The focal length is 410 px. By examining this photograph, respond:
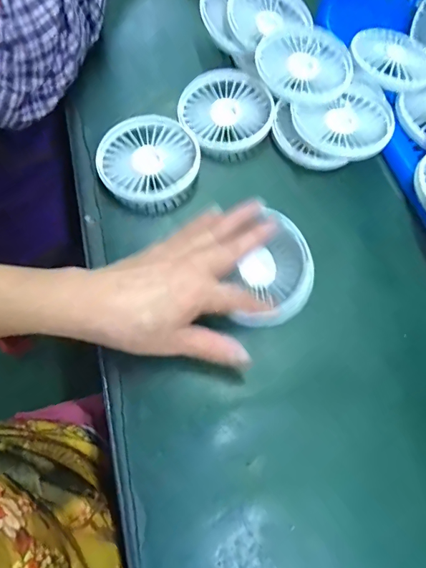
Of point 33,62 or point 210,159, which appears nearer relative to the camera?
point 33,62

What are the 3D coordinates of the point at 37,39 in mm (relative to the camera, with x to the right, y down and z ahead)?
(-136, -190, 321)

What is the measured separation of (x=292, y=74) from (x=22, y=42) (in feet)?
0.752

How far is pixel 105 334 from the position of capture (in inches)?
10.73

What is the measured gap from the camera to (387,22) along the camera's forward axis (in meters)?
0.445

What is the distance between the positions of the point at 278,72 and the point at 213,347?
10.44 inches

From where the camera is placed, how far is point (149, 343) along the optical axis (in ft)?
0.919

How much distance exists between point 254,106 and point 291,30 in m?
0.083

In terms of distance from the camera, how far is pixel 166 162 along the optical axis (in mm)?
370

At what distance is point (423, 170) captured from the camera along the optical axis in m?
0.372

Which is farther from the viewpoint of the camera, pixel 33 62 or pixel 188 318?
pixel 33 62

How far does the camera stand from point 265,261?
0.339 m

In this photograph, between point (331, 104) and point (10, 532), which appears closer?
point (10, 532)

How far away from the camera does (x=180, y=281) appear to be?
0.276m

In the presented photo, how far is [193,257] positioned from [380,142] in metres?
0.199

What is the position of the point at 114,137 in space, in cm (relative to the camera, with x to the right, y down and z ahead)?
(-9.1, -13.4, 37.9)

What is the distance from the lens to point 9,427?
440 mm

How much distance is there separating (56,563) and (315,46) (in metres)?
0.450

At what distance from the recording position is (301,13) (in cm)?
43.2

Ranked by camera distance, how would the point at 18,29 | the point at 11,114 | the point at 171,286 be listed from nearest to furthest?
1. the point at 171,286
2. the point at 18,29
3. the point at 11,114

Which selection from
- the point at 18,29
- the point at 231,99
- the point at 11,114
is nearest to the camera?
the point at 18,29

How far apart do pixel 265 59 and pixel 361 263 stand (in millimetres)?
210

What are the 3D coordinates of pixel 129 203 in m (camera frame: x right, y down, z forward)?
(-0.072, -0.070, 0.360)
